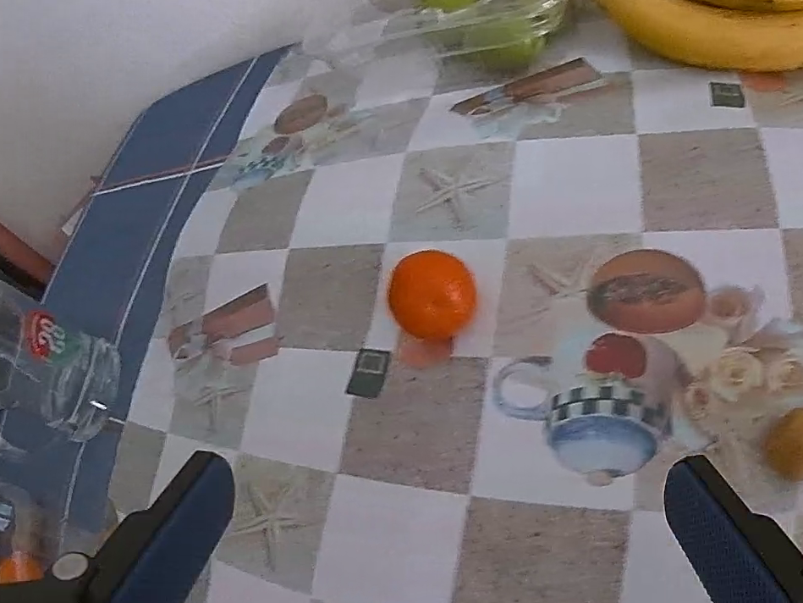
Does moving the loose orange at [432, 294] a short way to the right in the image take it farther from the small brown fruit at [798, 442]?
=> no
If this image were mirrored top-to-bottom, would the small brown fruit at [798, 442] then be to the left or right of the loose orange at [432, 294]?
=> right
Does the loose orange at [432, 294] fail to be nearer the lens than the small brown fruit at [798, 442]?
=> yes
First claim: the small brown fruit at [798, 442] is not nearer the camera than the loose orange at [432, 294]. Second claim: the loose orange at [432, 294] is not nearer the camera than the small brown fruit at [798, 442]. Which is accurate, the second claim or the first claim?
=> the second claim
